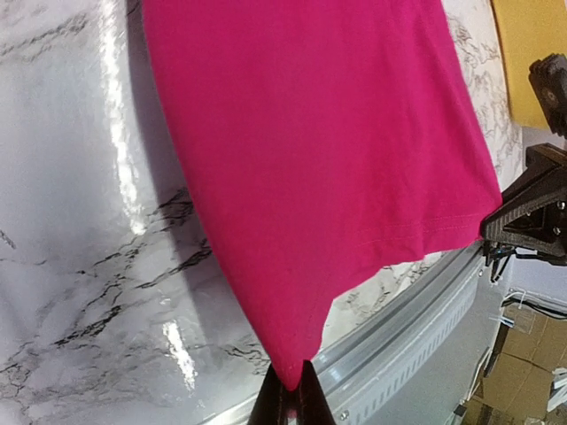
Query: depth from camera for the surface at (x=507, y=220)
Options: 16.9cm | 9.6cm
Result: 16.9cm
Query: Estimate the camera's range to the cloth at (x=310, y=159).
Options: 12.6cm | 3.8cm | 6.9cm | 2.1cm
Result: 12.6cm
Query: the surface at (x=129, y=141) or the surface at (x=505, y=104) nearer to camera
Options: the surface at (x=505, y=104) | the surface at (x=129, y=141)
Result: the surface at (x=129, y=141)
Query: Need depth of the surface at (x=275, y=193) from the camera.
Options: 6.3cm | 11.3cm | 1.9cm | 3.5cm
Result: 11.3cm
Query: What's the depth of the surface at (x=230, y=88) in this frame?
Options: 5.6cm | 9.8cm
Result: 9.8cm
